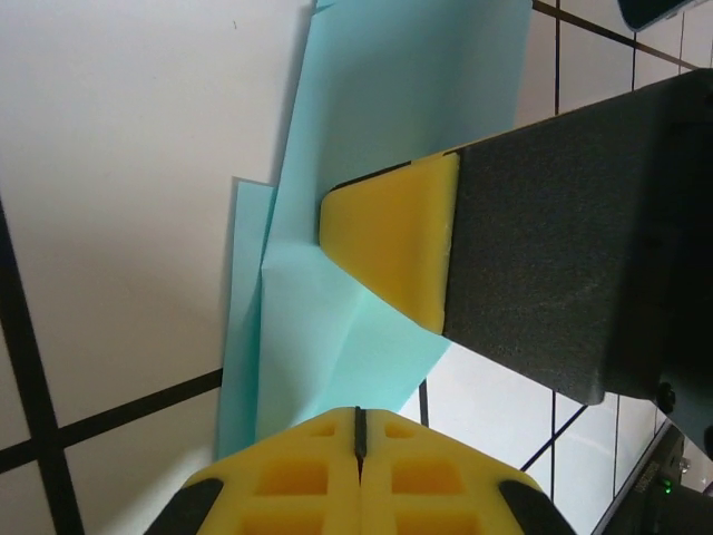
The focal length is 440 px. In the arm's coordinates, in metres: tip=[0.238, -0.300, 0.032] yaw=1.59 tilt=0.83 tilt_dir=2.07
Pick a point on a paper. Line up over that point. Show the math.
Paper: at (407, 80)
Spot straight below the gripper: (295, 398)
Gap right in the picture ≈ 0.041 m
Gap up in the picture ≈ 0.084 m
Picture right, in the arm's axes = (cos(yaw), sin(yaw)) = (cos(1.59), sin(1.59)) = (-0.019, 1.000)
Picture up, in the arm's axes = (-sin(yaw), cos(yaw)) = (-1.000, -0.019)
Move = gap right · picture right + gap up · picture up = 0.041 · (-0.019, 1.000) + 0.084 · (-1.000, -0.019) = (-0.085, 0.039) m
Target = tip + move = (0.238, -0.300) + (-0.085, 0.039) = (0.153, -0.261) m
Length of the move = √((-0.085)² + 0.039²) = 0.094 m
Lined up to begin with (within 0.02 m)? 0.094 ≥ 0.02, so no
